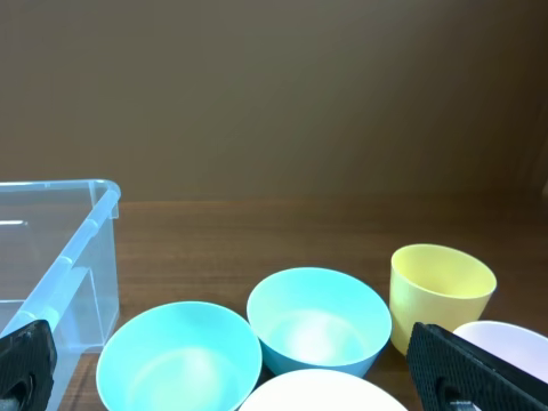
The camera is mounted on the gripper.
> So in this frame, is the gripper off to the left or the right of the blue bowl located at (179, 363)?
Right.
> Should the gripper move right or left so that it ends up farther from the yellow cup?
Left.
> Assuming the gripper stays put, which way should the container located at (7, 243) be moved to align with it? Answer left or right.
Right.
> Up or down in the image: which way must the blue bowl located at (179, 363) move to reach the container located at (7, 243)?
Up.
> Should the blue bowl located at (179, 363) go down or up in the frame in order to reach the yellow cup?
Up.
